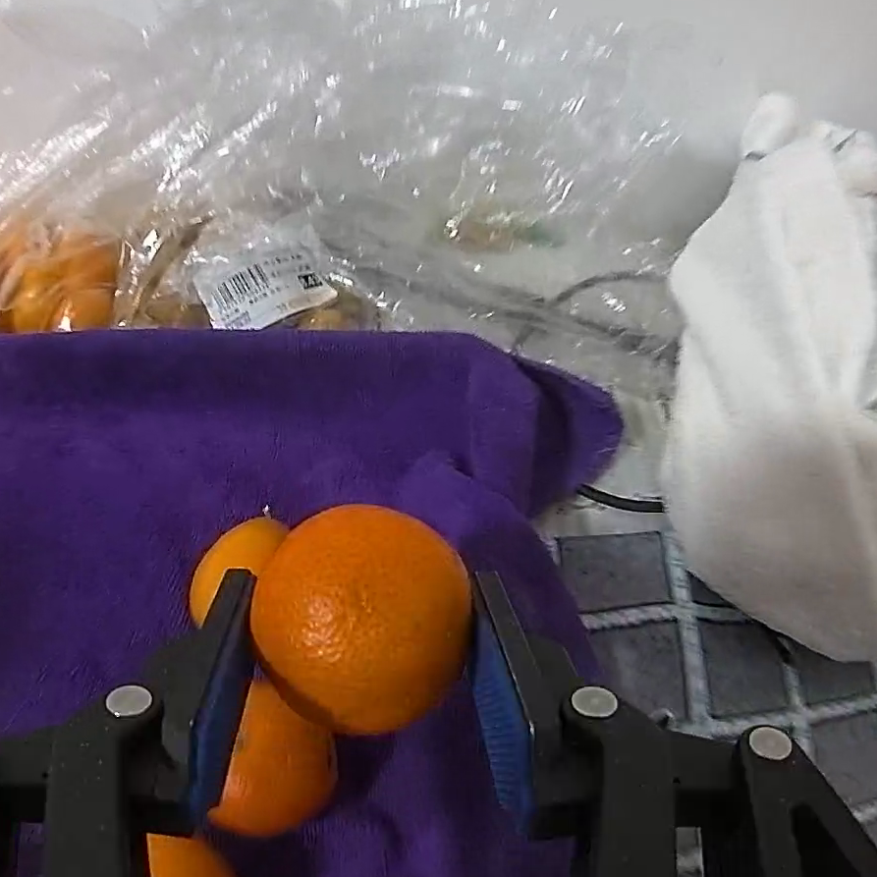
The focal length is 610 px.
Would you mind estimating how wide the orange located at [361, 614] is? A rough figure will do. 39 millimeters
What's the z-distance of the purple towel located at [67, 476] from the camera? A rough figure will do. It's 223 millimeters away.
